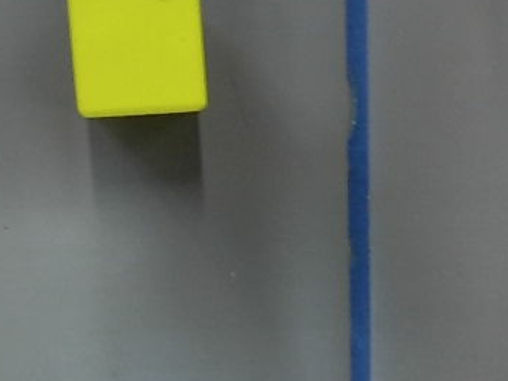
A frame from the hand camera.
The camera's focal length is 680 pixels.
The camera sees the block at a depth of 25 centimetres.
Lining my fingers up with the block takes a sideways move of 3 centimetres left.
In the eye-in-hand camera, the up/down gap between the gripper's aim and the block is 8 centimetres up.
